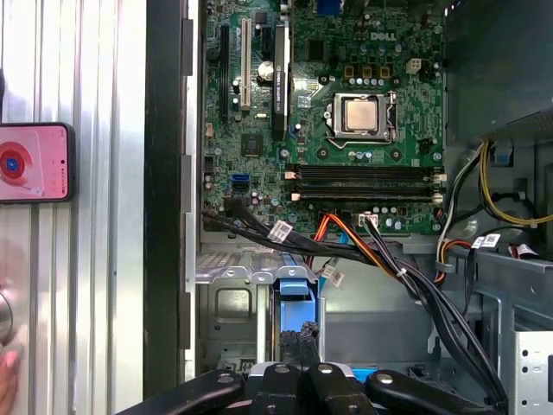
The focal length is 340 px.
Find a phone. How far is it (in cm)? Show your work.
Position in the image: (34, 163)
Edge pixels: (37, 124), (37, 201)
Apparent size = 201 - 124 = 77 px
True size ≈ 7.7 cm
Depth = focal length · true size / apparent size = 340 · 7.7 / 77 = 34.0 cm
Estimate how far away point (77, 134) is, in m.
0.35
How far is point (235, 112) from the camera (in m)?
0.34
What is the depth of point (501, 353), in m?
0.26
